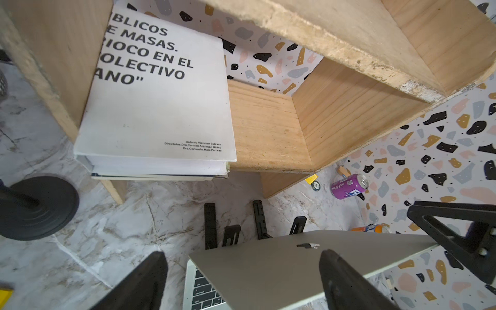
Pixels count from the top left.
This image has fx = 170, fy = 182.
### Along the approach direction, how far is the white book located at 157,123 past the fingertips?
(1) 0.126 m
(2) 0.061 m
(1) 0.126 m

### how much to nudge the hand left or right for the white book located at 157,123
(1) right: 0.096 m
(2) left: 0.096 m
(2) left: 0.096 m

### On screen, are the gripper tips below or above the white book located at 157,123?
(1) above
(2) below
(2) below

